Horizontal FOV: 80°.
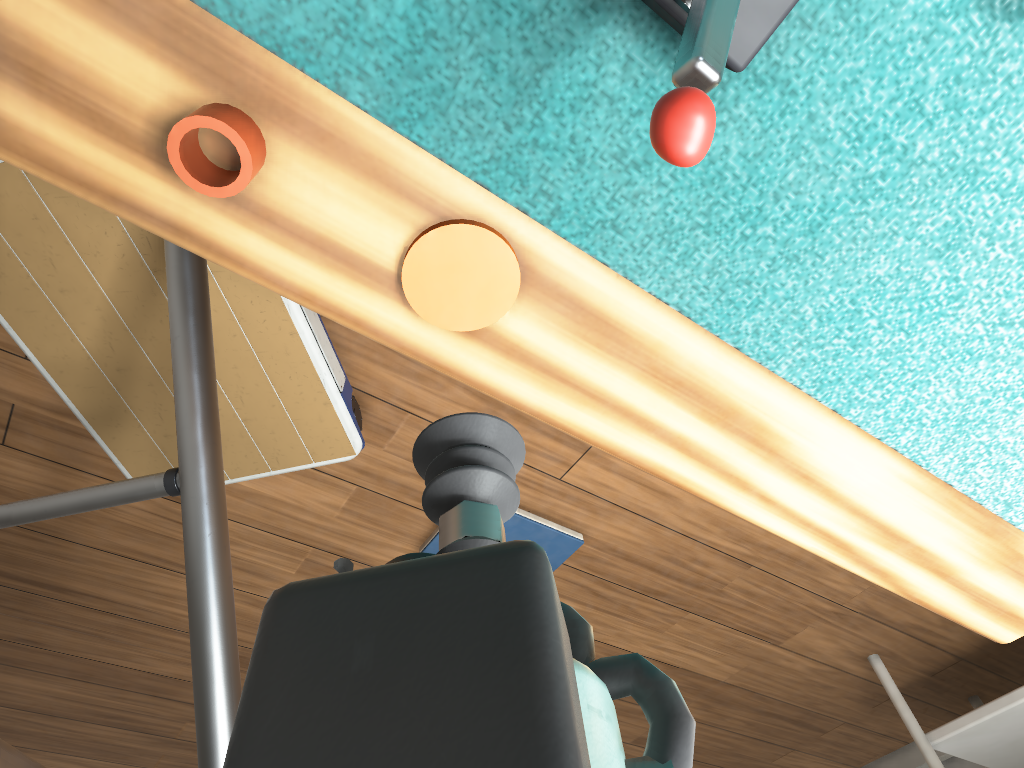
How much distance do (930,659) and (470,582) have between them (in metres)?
2.968

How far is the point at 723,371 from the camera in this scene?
482 millimetres

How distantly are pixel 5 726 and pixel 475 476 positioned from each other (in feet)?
9.609

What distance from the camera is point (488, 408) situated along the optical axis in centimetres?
144.5

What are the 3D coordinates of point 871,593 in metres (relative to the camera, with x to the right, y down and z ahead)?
(1.202, 0.701, 2.032)

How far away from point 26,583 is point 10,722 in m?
0.850

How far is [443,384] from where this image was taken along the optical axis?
1.394 meters

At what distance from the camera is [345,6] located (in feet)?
1.028

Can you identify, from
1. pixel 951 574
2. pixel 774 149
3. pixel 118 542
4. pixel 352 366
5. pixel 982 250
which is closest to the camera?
pixel 774 149

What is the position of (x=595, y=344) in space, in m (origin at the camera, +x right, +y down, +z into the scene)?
(0.063, -0.030, 0.458)

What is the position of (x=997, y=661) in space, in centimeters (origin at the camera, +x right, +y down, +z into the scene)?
(190.1, 108.7, 237.8)

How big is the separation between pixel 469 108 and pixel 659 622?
2.016m

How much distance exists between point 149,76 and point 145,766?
2.915 metres

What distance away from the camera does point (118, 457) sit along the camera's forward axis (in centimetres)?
127.0

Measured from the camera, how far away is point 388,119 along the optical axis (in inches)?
13.66

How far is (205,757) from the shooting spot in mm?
696

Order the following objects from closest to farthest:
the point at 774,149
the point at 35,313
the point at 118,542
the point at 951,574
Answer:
the point at 774,149 → the point at 951,574 → the point at 35,313 → the point at 118,542

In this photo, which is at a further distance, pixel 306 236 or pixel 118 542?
pixel 118 542

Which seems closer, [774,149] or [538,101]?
[538,101]

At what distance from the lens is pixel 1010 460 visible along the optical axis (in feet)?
1.829

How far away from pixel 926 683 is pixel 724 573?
1.292 m

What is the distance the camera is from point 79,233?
0.988m

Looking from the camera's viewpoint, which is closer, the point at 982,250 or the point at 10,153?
the point at 10,153
